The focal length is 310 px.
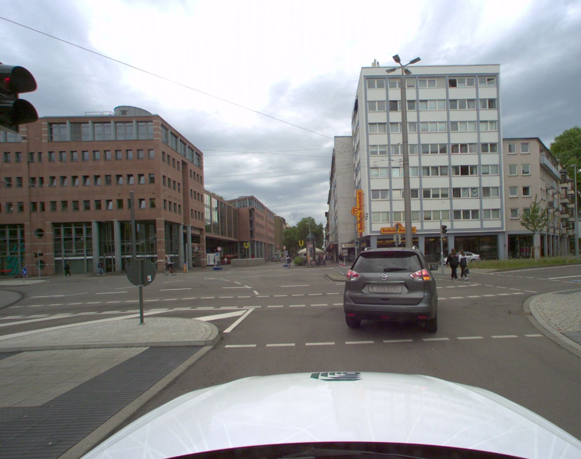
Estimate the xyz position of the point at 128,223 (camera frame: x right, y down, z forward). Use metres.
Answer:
(-21.23, -0.61, 44.46)

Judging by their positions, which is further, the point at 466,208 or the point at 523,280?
the point at 466,208

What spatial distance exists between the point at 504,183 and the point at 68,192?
183ft

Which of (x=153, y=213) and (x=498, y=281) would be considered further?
(x=153, y=213)

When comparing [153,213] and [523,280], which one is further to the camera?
[153,213]

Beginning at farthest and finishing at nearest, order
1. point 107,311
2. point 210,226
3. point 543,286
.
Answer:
point 210,226 > point 543,286 > point 107,311

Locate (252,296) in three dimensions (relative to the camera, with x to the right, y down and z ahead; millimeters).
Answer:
(-1404, 2608, 12052)

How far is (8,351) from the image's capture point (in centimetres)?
563

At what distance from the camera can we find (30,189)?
4472cm

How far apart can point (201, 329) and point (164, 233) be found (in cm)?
3951

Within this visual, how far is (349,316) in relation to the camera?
215 inches

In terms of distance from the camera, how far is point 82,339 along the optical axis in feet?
19.4

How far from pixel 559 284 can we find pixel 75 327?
1737 cm

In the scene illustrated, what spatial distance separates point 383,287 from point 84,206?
156 ft

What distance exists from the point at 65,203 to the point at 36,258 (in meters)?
7.87

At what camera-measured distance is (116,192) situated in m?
43.2

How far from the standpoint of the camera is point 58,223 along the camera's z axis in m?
43.7

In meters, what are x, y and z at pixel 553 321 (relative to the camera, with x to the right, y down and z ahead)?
(5.75, 1.96, 5.83)

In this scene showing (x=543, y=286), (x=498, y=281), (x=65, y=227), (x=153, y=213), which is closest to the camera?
(x=543, y=286)

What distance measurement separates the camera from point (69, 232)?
48.1m

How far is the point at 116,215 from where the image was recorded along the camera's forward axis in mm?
43091

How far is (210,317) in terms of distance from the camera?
26.1 feet

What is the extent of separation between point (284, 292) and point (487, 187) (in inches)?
1400
